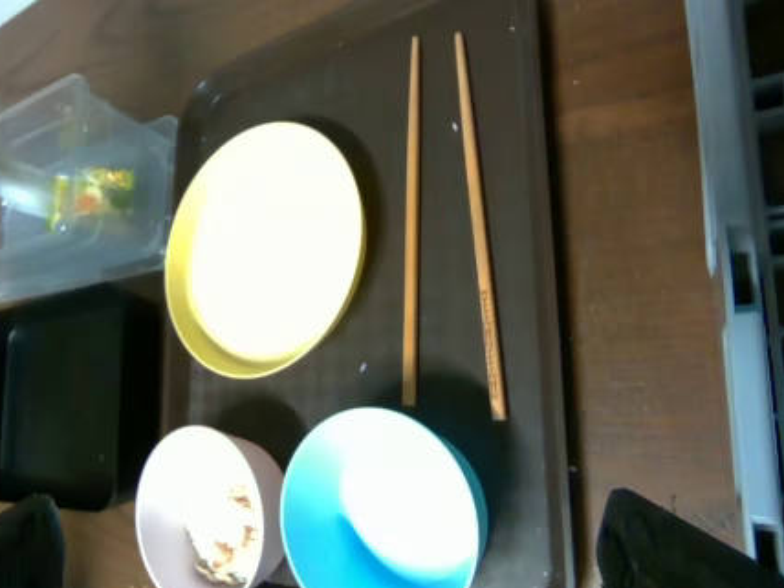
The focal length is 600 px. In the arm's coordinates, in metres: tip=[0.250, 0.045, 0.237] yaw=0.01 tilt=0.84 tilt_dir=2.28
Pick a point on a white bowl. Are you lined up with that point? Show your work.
White bowl: at (204, 460)
Where the gripper would land if it went straight down: (612, 471)
Error right in the picture ≈ -0.258 m
Error up in the picture ≈ 0.000 m
Picture right, in the arm's axes = (cos(yaw), sin(yaw)) = (cos(0.01), sin(0.01)) = (1.000, 0.010)
Picture up, in the arm's axes = (-sin(yaw), cos(yaw)) = (-0.010, 1.000)
Move = error right × picture right + error up × picture up = -0.258 × (1.000, 0.010) + 0.000 × (-0.010, 1.000) = (-0.258, -0.003) m
Target = tip + move = (0.250, 0.045) + (-0.258, -0.003) = (-0.008, 0.042) m
Distance to move = √((-0.258)² + (-0.003)²) = 0.258 m
Lined up (within 0.02 m)? 0.258 ≥ 0.02, so no
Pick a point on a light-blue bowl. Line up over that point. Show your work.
Light-blue bowl: at (383, 510)
Where the gripper would land if it went straight down: (612, 471)
Error right in the picture ≈ -0.126 m
Error up in the picture ≈ -0.027 m
Picture right, in the arm's axes = (cos(yaw), sin(yaw)) = (cos(0.01), sin(0.01)) = (1.000, 0.010)
Picture up, in the arm's axes = (-sin(yaw), cos(yaw)) = (-0.010, 1.000)
Move = error right × picture right + error up × picture up = -0.126 × (1.000, 0.010) + (-0.027) × (-0.010, 1.000) = (-0.126, -0.028) m
Target = tip + move = (0.250, 0.045) + (-0.126, -0.028) = (0.124, 0.017) m
Distance to move = √((-0.126)² + (-0.028)²) = 0.129 m
Lined up before moving (within 0.02 m)? 0.129 ≥ 0.02, so no
